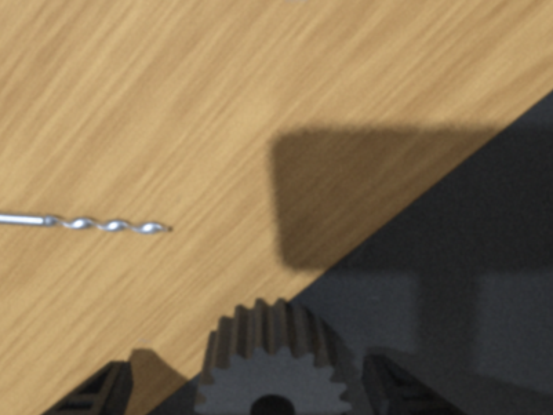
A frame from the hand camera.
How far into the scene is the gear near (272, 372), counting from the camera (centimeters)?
9.9 cm
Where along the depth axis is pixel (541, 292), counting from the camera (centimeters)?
12.0 cm
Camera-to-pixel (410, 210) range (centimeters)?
11.2 cm
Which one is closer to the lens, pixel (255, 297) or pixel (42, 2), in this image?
Pixel (42, 2)
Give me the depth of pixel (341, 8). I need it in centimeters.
9.8 cm
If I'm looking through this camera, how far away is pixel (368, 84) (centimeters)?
10.3 cm
